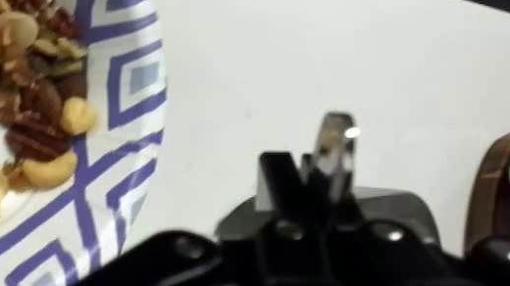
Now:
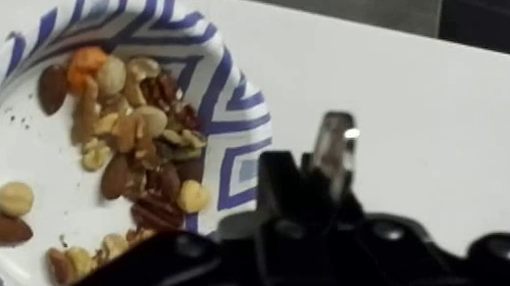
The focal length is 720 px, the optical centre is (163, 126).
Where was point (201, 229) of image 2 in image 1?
[93, 156]
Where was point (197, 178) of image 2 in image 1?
[81, 94]
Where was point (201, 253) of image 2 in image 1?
on the gripper
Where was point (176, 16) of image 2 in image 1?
out of view
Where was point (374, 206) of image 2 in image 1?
[273, 134]
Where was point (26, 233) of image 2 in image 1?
out of view
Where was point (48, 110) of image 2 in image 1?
out of view
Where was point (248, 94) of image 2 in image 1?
out of view
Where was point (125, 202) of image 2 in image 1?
out of view
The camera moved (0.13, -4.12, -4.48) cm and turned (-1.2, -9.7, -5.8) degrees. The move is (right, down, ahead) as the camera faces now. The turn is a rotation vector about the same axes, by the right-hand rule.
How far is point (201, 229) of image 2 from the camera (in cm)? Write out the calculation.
Same point in image 1: (93, 156)
Lens distortion: small
With the camera's turn undone = (93, 156) rotated by (1.2, 9.7, 5.8) degrees = (213, 140)
Shift in y = 140 - 229 = -89 px
Pixels from centre = 140 - 126 = 14 px
Depth = (focal length · move down - pixels from centre · move ahead) / shift = (720 · (-4.12) - 14 · (-4.48)) / (-89) = (-2966.4 - (-62.72)) / (-89) = -2903.68 / (-89) = 32.6 cm
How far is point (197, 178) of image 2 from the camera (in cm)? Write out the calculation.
Same point in image 1: (81, 94)
Lens distortion: small
With the camera's turn undone = (81, 94) rotated by (1.2, 9.7, 5.8) degrees = (207, 77)
Shift in y = 77 - 178 = -101 px
Pixels from centre = 77 - 126 = -49 px
Depth = (focal length · move down - pixels from centre · move ahead) / shift = (720 · (-4.12) - (-49) · (-4.48)) / (-101) = (-2966.4 - 219.52) / (-101) = -3185.92 / (-101) = 31.5 cm
